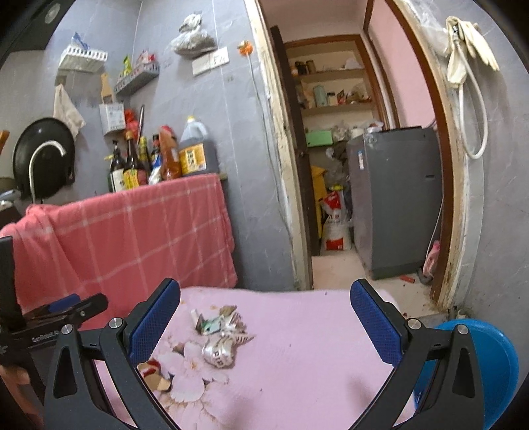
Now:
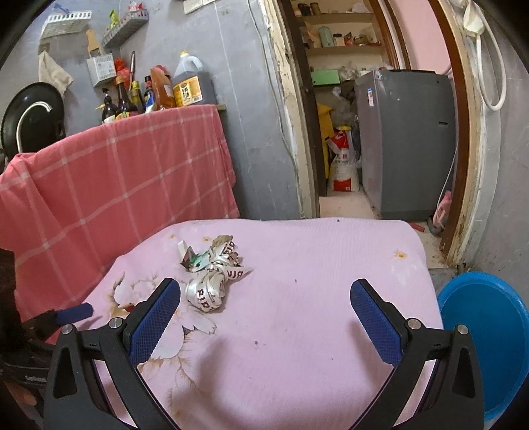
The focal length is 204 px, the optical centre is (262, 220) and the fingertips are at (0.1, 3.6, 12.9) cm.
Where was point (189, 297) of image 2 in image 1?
[206, 357]
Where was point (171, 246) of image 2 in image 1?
[183, 311]
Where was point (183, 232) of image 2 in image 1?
[192, 298]
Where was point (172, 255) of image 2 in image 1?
[185, 319]
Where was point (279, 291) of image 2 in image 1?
[277, 353]
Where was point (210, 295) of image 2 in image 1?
[224, 356]
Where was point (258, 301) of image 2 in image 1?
[261, 360]
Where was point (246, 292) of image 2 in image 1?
[251, 353]
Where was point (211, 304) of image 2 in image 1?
[224, 362]
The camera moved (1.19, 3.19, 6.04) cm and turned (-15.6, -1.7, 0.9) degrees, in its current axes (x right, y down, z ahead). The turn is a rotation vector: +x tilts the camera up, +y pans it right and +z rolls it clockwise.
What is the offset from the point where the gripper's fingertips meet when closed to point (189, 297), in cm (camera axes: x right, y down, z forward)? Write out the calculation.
Same point in image 1: (206, 357)
Lens distortion: too large to triangulate
Depth by eye ≈ 18.1 cm
Right of the camera ≈ -7.2 cm
Down from the camera ≈ 7.6 cm
Offset = (right, down, depth) − fingertips = (-7.2, 7.6, 18.1) − (0.1, 3.6, 12.9) = (-7.3, 4.0, 5.2) cm
Between the fingers? no
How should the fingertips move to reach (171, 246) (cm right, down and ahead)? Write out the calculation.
Same point in image 1: (183, 311)
Lens distortion: too large to triangulate
Depth by eye ≈ 29.5 cm
Right of the camera ≈ -14.3 cm
Down from the camera ≈ 4.1 cm
Offset = (right, down, depth) − fingertips = (-14.3, 4.1, 29.5) − (0.1, 3.6, 12.9) = (-14.4, 0.5, 16.6) cm
Between the fingers? no
